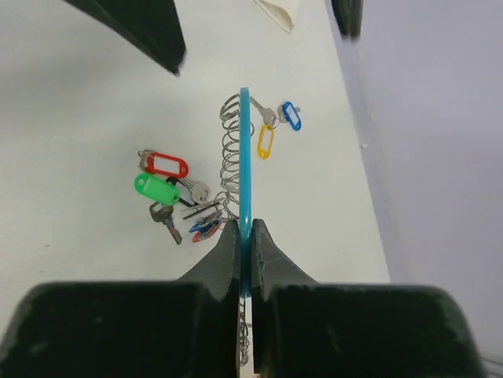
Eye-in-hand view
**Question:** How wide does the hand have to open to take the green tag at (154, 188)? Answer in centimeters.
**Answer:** 2.1 cm

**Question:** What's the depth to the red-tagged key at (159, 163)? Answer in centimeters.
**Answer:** 31.4 cm

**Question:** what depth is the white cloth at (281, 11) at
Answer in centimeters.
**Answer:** 44.5 cm

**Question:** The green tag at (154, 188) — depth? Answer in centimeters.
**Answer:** 30.9 cm

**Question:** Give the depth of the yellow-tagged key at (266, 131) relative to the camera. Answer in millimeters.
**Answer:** 426 mm

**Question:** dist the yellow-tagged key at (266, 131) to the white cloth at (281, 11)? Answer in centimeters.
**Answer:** 18.3 cm

